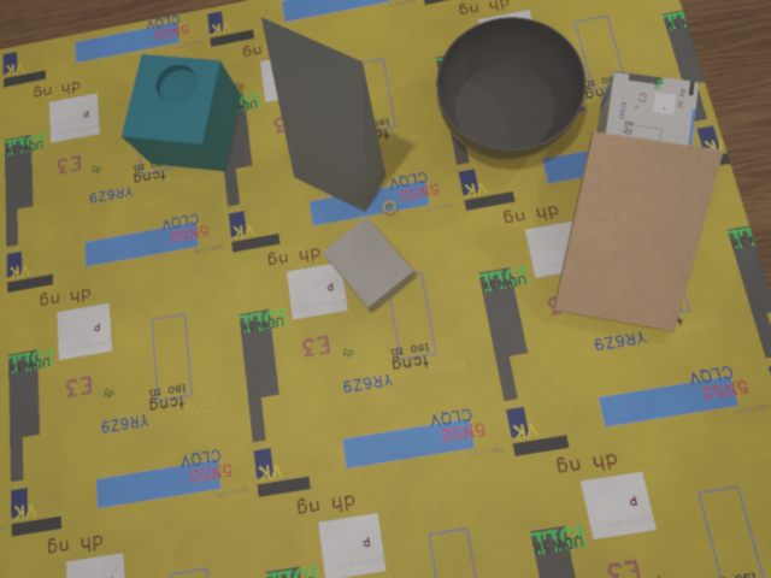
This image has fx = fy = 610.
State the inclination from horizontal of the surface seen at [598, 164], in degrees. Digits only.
25

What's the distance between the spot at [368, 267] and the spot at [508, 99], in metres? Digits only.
0.168

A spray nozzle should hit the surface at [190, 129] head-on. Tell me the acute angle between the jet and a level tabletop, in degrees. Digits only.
90

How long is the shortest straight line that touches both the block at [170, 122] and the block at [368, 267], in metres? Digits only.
0.110

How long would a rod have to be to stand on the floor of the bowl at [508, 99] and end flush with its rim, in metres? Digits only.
0.036

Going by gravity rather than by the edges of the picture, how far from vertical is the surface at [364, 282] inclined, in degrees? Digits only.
90

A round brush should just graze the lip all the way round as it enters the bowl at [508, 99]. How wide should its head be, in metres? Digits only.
0.099

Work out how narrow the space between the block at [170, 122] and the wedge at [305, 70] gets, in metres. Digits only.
0.054

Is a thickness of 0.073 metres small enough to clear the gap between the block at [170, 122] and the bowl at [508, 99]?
yes

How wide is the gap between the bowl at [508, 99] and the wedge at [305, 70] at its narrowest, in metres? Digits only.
0.050

